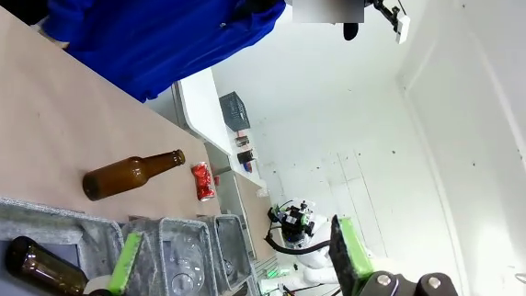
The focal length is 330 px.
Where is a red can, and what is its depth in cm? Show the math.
Position in the image: (206, 192)
Edge pixels: (198, 164), (207, 199)
Size in the image = √((207 − 198)² + (199 − 164)²) = 36 px
Actual size ≈ 12.3 cm
Depth = focal length × actual size ÷ size in the image = 330 × 12.3 ÷ 36 = 112.8 cm
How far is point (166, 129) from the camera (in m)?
1.015
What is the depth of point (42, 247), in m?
0.342
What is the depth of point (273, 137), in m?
3.855
